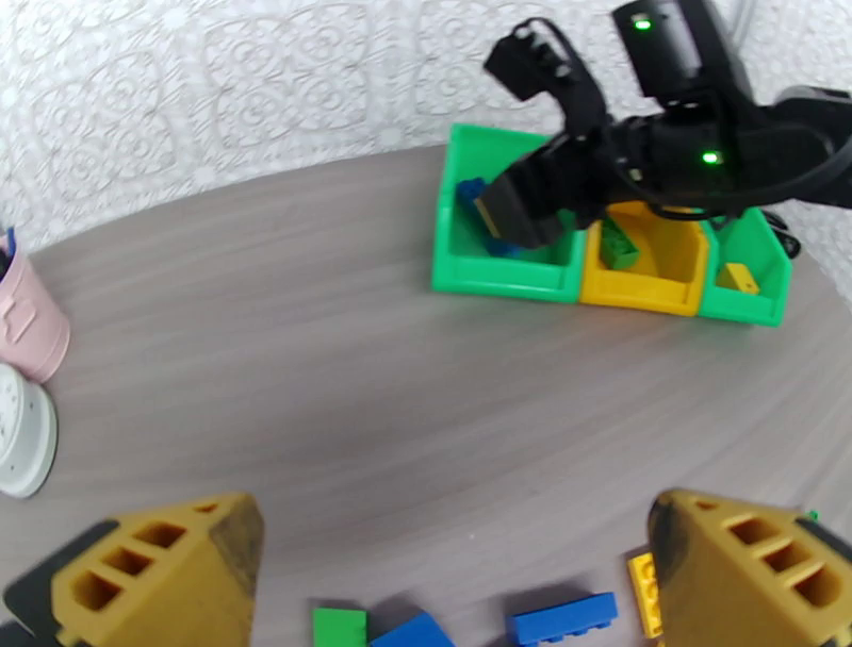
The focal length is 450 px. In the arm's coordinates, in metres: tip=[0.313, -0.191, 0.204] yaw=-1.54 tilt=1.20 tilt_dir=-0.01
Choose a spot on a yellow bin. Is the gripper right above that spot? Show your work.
Yellow bin: pixel (639, 294)
Going straight down, the gripper lands at: (417, 589)
Gap right in the image: about 0.179 m
Gap up in the image: about 0.219 m
Image right, in the arm's axes = (cos(yaw), sin(yaw)) = (cos(-1.54), sin(-1.54)) = (0.031, -1.000)
Image up, in the arm's axes = (-sin(yaw), cos(yaw)) = (1.000, 0.031)
Move = gap right * image right + gap up * image up = 0.179 * (0.031, -1.000) + 0.219 * (1.000, 0.031) = (0.225, -0.172) m
New position = tip + move = (0.313, -0.191) + (0.225, -0.172) = (0.538, -0.363) m
Length of the move = sqrt(0.225^2 + (-0.172)^2) = 0.283 m
Lined up (within 0.02 m)? 0.283 >= 0.02, so no
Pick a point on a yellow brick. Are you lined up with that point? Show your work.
Yellow brick: pixel (738, 279)
Going straight down, the gripper lands at: (417, 589)
Gap right in the image: about 0.321 m
Gap up in the image: about 0.254 m
Image right, in the arm's axes = (cos(yaw), sin(yaw)) = (cos(-1.54), sin(-1.54)) = (0.031, -1.000)
Image up, in the arm's axes = (-sin(yaw), cos(yaw)) = (1.000, 0.031)
Move = gap right * image right + gap up * image up = 0.321 * (0.031, -1.000) + 0.254 * (1.000, 0.031) = (0.264, -0.313) m
New position = tip + move = (0.313, -0.191) + (0.264, -0.313) = (0.577, -0.504) m
Length of the move = sqrt(0.264^2 + (-0.313)^2) = 0.409 m
Lined up (within 0.02 m)? 0.409 >= 0.02, so no
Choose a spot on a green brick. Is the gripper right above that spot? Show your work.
Green brick: pixel (618, 246)
Going straight down, the gripper lands at: (417, 589)
Gap right in the image: about 0.184 m
Gap up in the image: about 0.292 m
Image right, in the arm's axes = (cos(yaw), sin(yaw)) = (cos(-1.54), sin(-1.54)) = (0.031, -1.000)
Image up, in the arm's axes = (-sin(yaw), cos(yaw)) = (1.000, 0.031)
Move = gap right * image right + gap up * image up = 0.184 * (0.031, -1.000) + 0.292 * (1.000, 0.031) = (0.298, -0.175) m
New position = tip + move = (0.313, -0.191) + (0.298, -0.175) = (0.611, -0.366) m
Length of the move = sqrt(0.298^2 + (-0.175)^2) = 0.346 m
Lined up (within 0.02 m)? 0.346 >= 0.02, so no
